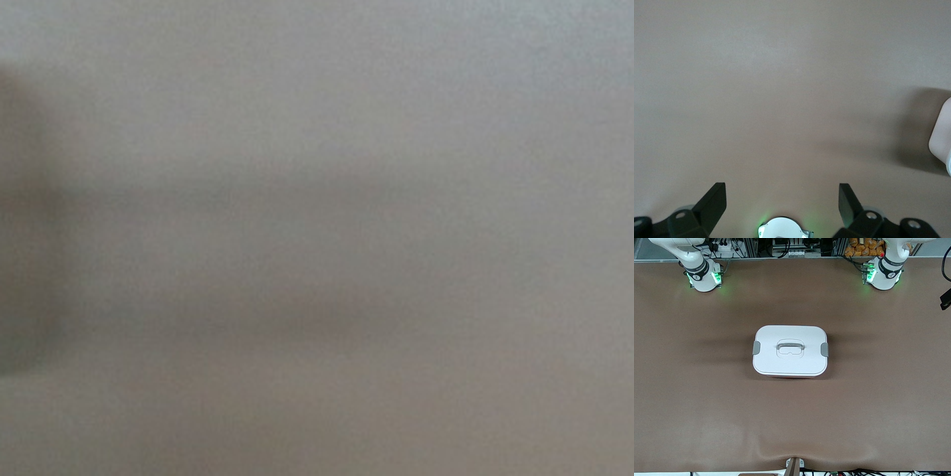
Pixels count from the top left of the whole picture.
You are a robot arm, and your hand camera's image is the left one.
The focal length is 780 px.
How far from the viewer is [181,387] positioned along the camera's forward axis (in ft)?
2.18

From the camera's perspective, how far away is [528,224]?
0.59 m

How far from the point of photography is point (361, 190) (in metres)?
0.60

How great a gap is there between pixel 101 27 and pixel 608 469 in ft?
1.74

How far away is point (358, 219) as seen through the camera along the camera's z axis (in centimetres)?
60.9

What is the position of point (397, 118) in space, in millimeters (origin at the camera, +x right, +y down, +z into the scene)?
(61, -89, 586)

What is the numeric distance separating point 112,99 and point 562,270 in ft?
1.21

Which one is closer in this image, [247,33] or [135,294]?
[247,33]

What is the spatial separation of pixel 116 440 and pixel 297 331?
19.1cm

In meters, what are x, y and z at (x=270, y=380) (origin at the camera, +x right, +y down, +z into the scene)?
(-0.038, 0.117, 0.651)

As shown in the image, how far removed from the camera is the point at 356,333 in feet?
2.07

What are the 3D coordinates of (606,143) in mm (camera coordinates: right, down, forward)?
(216, -71, 564)

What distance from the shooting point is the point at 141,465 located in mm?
689

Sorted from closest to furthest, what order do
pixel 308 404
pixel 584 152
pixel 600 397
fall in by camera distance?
pixel 584 152
pixel 600 397
pixel 308 404

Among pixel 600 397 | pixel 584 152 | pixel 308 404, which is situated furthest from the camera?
pixel 308 404

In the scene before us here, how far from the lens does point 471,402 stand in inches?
24.71

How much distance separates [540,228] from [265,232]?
0.21 meters

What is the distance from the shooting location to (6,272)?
0.67 metres

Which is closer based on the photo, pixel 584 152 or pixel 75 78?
pixel 584 152

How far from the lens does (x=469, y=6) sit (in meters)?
0.56

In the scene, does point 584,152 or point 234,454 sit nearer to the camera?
point 584,152

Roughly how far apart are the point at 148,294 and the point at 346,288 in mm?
162

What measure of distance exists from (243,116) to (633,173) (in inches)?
11.71
